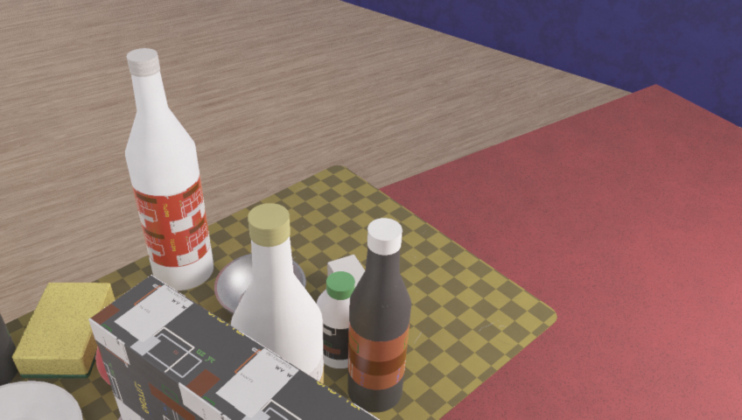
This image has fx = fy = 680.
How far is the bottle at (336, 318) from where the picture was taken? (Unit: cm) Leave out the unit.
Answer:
71.3
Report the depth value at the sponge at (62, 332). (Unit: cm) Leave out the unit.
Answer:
74.4
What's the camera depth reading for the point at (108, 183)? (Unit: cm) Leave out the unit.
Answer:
224.0
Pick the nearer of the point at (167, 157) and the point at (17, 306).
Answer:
point at (167, 157)
